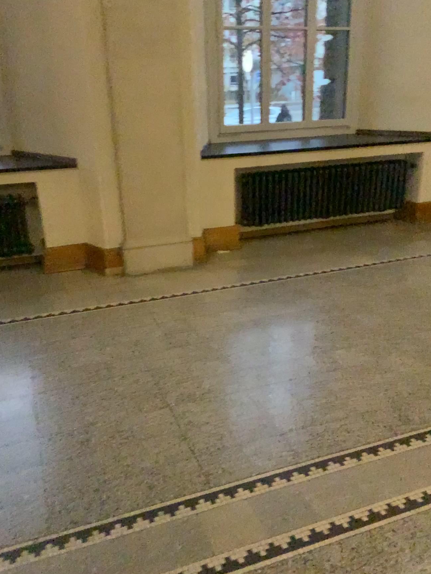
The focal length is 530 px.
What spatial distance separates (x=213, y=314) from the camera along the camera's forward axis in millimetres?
3621

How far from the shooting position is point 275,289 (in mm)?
4034

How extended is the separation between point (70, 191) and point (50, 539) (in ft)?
10.5

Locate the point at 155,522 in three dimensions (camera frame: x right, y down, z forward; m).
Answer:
(-0.21, 0.84, 1.88)

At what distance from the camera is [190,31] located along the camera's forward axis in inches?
164

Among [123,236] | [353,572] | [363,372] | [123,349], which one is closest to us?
[353,572]

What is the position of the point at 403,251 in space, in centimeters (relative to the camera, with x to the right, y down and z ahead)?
(173, -32, 487)

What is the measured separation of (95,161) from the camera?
4.24 m

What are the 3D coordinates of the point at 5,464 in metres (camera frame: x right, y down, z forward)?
(-0.87, 0.74, 2.19)

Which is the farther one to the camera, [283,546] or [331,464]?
[331,464]

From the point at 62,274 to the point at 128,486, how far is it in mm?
2808

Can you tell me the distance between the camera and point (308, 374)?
9.26 feet

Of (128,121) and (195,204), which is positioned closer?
(128,121)

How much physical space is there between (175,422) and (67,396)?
605mm

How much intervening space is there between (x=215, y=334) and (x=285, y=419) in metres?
0.98

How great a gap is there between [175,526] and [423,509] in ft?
2.92

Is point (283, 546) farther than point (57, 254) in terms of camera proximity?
No

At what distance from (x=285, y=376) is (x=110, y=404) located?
3.02 feet

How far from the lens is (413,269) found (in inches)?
172

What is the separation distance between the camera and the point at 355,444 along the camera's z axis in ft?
7.38

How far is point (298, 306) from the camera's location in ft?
12.1

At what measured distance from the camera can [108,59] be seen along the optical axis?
3.96 meters

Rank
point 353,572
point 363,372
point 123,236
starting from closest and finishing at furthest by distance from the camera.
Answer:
point 353,572, point 363,372, point 123,236
